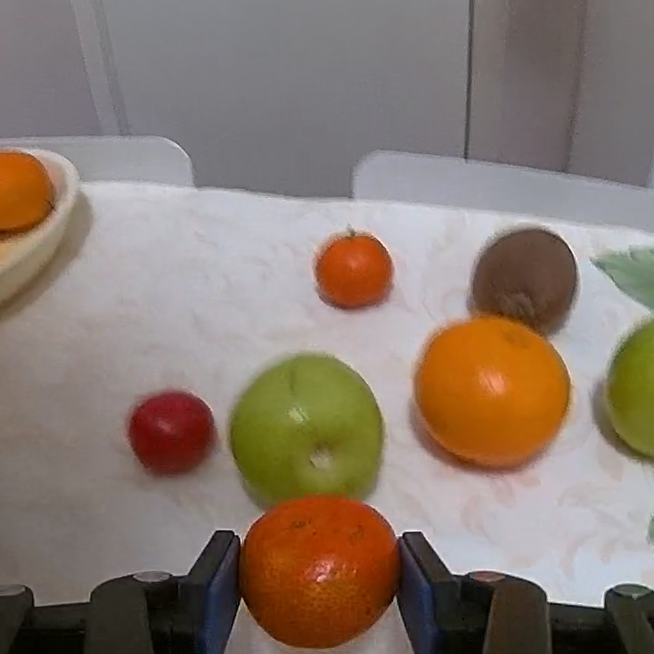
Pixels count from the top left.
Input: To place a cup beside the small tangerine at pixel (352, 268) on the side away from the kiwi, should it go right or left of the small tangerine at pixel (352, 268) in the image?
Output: left
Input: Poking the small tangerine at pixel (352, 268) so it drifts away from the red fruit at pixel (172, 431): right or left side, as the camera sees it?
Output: left
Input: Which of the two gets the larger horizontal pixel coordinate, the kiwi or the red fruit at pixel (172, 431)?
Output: the kiwi
